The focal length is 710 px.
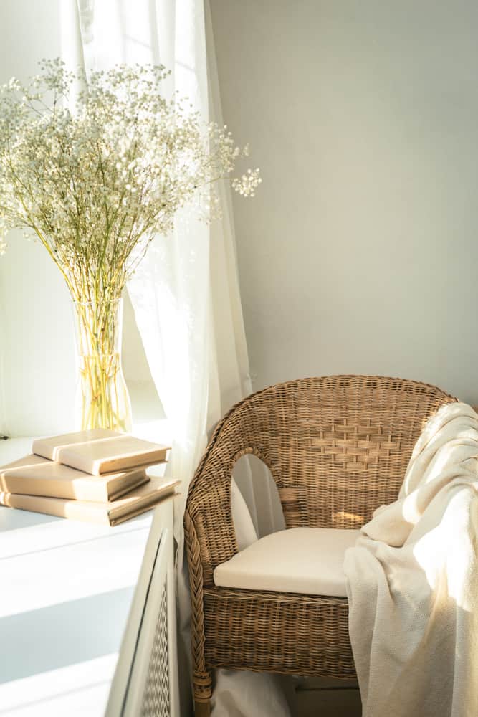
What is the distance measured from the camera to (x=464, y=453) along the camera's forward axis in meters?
1.65

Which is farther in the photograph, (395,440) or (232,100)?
(232,100)

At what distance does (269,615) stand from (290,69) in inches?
68.8

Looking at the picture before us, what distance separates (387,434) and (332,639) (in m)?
0.66

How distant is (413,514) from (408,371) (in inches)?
37.3

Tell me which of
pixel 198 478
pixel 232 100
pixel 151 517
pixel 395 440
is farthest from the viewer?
pixel 232 100

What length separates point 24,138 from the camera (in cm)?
130

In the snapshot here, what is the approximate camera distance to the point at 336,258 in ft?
8.13

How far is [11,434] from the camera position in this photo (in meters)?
1.85

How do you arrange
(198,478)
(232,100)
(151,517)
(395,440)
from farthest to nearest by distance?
1. (232,100)
2. (395,440)
3. (198,478)
4. (151,517)

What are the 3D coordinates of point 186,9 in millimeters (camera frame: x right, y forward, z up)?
(-127, 1724, 849)

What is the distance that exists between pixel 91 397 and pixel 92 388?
2 centimetres

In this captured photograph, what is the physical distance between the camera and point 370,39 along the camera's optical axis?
7.75 ft

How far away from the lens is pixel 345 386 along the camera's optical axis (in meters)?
2.08

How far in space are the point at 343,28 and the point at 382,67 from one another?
183mm

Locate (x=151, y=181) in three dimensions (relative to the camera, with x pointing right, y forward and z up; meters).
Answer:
(-0.17, 1.39, 0.35)

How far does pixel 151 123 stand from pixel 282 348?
1.26m

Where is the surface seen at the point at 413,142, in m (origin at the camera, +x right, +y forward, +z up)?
(0.59, 2.41, 0.74)

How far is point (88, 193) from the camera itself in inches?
53.4

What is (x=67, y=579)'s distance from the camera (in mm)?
954

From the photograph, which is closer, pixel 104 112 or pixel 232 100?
pixel 104 112

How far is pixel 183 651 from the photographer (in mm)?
1821
